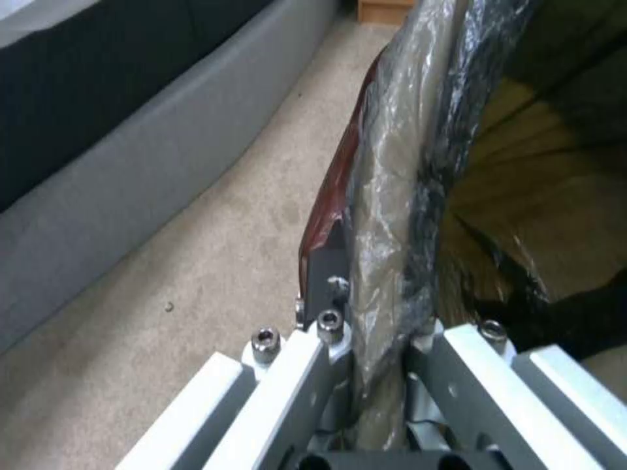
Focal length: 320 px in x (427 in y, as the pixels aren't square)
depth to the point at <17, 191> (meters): 0.416
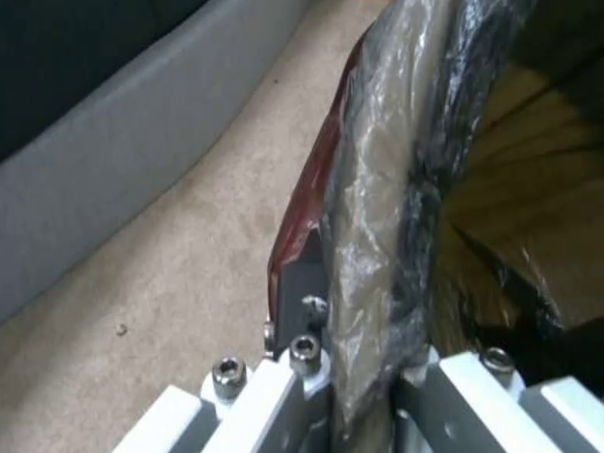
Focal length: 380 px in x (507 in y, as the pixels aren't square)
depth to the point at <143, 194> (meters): 0.636
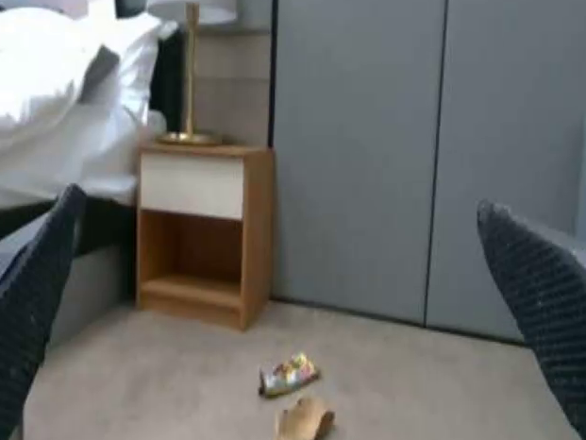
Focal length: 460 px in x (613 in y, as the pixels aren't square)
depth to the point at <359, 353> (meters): 1.333
